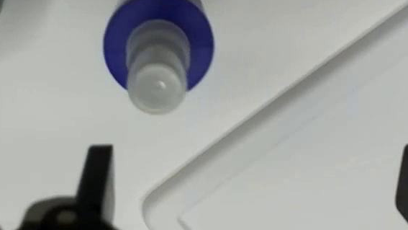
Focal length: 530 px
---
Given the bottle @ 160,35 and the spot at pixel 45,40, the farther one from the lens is the spot at pixel 45,40.
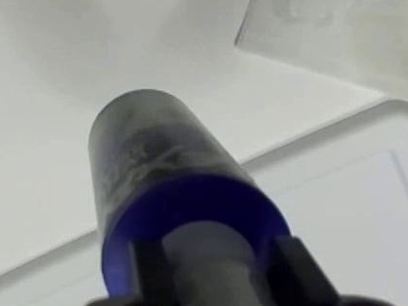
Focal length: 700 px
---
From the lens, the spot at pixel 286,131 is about 47.0 cm away.
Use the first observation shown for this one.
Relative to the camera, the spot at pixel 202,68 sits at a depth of 24.0 cm.
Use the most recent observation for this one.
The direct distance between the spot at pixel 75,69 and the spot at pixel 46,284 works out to 16.2 cm.
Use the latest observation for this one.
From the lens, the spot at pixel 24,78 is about 43.5 cm away.
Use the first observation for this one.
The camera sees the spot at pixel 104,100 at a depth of 39.0 cm.
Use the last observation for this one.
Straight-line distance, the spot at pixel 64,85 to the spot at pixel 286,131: 14.5 cm.
